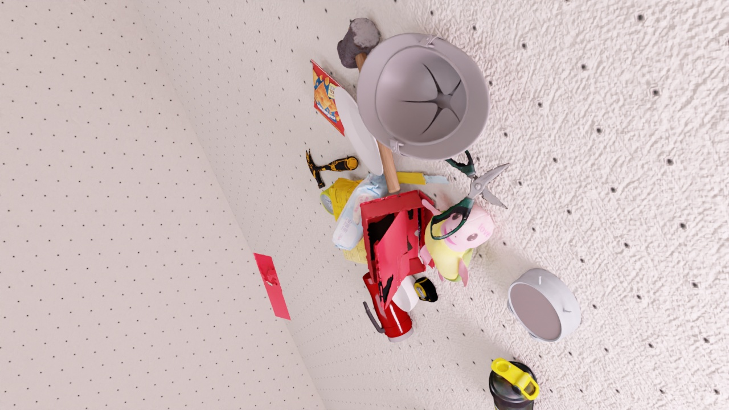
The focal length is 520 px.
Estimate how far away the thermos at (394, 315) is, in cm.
144.9
